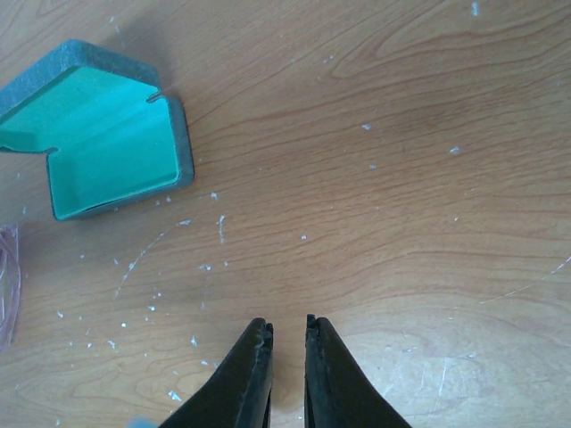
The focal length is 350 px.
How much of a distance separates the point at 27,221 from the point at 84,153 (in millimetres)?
128

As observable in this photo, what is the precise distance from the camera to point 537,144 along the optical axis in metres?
0.160

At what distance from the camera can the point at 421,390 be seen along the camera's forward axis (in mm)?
188

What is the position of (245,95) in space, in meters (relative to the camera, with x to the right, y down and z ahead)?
(-0.027, -0.079, 0.235)

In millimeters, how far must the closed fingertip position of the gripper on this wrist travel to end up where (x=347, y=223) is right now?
117

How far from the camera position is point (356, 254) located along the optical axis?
0.666ft

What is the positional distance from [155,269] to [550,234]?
0.260 metres

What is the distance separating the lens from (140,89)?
23.8cm

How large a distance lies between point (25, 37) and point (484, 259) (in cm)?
46.3

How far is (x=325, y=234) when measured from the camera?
0.694ft

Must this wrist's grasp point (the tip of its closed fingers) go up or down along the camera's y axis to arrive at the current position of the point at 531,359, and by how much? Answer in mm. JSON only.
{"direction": "down", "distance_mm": 38}

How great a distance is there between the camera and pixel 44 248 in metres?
0.358

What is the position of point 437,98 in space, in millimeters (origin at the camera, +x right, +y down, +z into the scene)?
(79, -59, 180)

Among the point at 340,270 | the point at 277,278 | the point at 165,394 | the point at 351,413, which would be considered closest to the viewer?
the point at 351,413

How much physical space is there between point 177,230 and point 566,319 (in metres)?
0.240

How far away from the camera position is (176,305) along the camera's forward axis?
27.2 centimetres

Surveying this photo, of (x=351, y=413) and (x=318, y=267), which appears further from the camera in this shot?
(x=318, y=267)

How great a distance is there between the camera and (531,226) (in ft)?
0.533

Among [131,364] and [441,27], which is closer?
[441,27]

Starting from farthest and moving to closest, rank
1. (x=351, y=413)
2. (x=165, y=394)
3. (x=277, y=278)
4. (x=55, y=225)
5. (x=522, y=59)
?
(x=55, y=225) → (x=165, y=394) → (x=277, y=278) → (x=522, y=59) → (x=351, y=413)

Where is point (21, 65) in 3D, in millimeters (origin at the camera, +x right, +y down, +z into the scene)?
(-279, -156, 365)

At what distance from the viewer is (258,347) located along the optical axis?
72 millimetres

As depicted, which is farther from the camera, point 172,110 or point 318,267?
point 172,110

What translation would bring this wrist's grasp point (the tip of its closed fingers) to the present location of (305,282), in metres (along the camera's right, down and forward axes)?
(0.011, 0.011, 0.123)

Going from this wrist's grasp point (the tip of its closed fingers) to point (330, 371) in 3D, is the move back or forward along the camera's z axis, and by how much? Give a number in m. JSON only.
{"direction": "back", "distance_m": 0.033}

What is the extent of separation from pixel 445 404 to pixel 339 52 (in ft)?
0.668

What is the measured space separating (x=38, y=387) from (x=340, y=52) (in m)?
0.443
